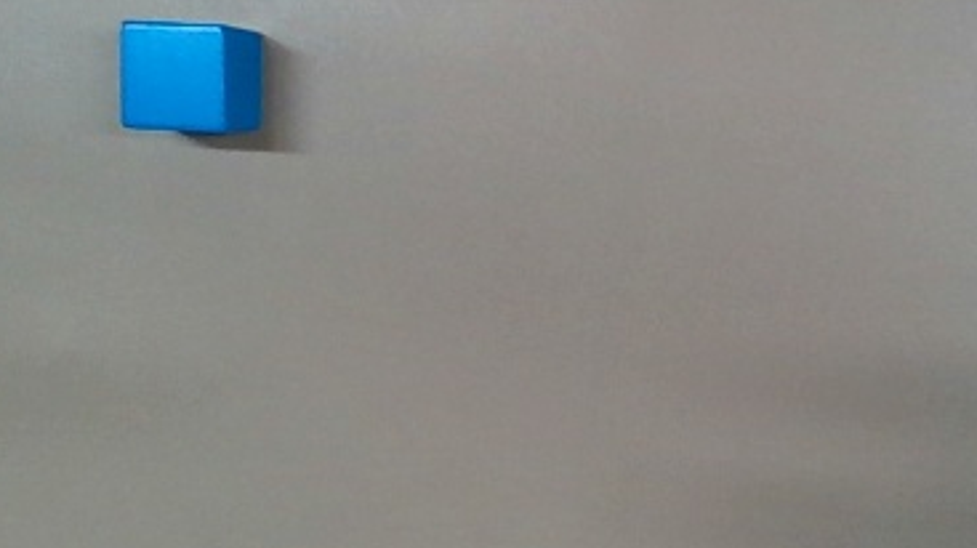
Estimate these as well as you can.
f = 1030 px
<question>Given a 100 mm finger opening, is the blue block at 187,73 too wide?</question>
<answer>no</answer>
<question>left or right: which way should the blue block at 187,73 move to be centred horizontally in the shot?</question>
<answer>right</answer>
